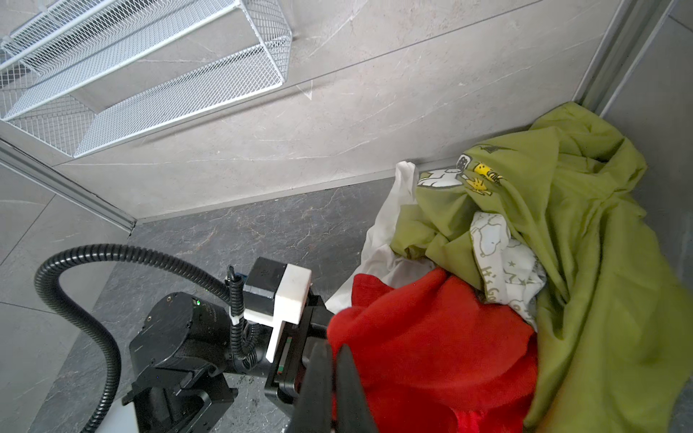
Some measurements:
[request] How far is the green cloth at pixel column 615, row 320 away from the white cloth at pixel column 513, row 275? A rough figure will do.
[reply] 0.08 m
